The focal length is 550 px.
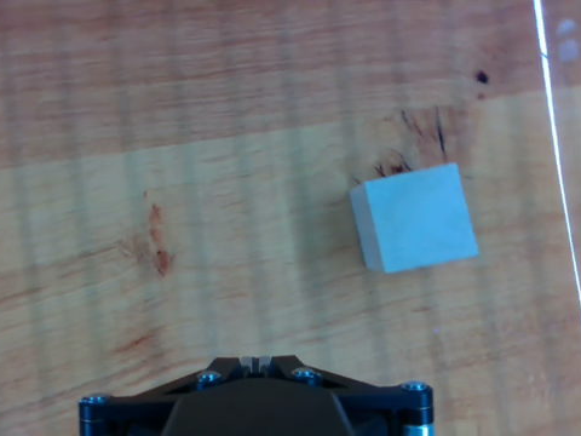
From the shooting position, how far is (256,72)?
1.319 feet

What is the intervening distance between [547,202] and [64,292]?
357mm

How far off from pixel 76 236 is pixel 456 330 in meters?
0.28

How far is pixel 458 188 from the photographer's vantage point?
34.5cm

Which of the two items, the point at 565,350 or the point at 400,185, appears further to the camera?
the point at 565,350

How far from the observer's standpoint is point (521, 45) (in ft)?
1.36

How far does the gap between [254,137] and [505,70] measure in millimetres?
190

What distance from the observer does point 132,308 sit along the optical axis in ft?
1.28

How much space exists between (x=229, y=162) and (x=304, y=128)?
0.198 feet

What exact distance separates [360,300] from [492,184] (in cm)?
12.9

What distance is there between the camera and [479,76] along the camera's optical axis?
412mm

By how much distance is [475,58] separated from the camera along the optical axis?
0.41 metres

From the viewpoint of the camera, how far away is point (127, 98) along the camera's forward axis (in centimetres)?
39.5

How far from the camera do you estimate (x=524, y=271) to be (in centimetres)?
41.0

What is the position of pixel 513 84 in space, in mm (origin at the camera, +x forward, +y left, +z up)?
(414, -163, 98)

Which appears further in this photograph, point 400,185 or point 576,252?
point 576,252

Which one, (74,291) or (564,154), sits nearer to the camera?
(74,291)

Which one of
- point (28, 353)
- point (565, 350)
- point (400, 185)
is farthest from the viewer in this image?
point (565, 350)

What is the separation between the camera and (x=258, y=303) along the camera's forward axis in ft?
1.30

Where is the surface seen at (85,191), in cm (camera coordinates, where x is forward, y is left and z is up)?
(39.0, 14.9, 1.9)

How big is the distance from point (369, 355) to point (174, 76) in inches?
9.75

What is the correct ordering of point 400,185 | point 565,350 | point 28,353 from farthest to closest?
point 565,350
point 28,353
point 400,185

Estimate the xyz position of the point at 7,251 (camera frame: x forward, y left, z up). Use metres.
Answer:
(0.385, 0.204, -0.024)
